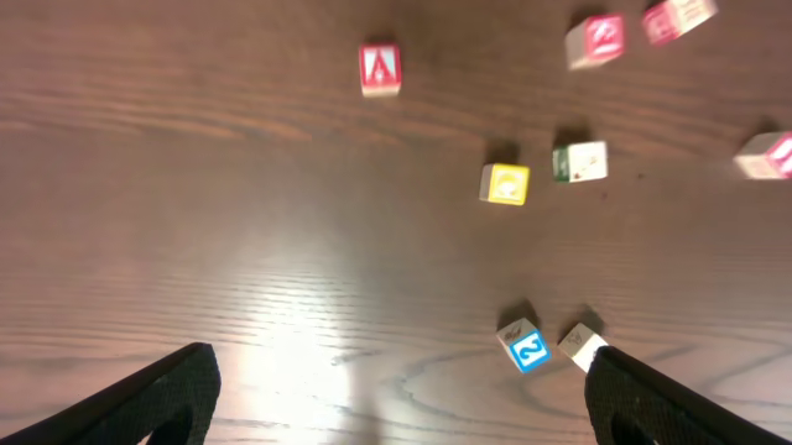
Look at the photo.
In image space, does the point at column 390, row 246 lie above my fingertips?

Yes.

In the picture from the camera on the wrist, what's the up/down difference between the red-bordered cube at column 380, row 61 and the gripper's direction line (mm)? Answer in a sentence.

The end-effector-frame vertical offset from the gripper line to the red-bordered cube at column 380, row 61 comes out to 49 mm up.

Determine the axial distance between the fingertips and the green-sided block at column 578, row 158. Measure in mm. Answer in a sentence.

Along the gripper's pointing direction, the green-sided block at column 578, row 158 lies ahead of the fingertips by 240 mm.

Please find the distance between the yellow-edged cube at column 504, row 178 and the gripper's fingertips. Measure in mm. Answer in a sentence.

The Euclidean distance from the gripper fingertips to the yellow-edged cube at column 504, row 178 is 248 mm.

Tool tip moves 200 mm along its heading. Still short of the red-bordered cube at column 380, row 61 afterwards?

Yes

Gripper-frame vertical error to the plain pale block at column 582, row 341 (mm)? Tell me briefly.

It's 174 mm down.

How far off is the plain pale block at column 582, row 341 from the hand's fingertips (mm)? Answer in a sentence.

The distance separating the plain pale block at column 582, row 341 from the fingertips is 308 mm.

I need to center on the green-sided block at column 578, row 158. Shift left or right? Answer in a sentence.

With the gripper as reference, the green-sided block at column 578, row 158 sits to the right.

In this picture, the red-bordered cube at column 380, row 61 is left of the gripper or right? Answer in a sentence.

The side of the gripper that the red-bordered cube at column 380, row 61 is on is the left.

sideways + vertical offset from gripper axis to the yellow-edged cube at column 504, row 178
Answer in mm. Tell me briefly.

It's 83 mm right and 36 mm down.

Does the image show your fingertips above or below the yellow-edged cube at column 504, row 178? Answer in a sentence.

In the image, the fingertips are below the yellow-edged cube at column 504, row 178.

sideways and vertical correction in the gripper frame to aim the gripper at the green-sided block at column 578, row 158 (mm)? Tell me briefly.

You'd move 144 mm right and 23 mm down.

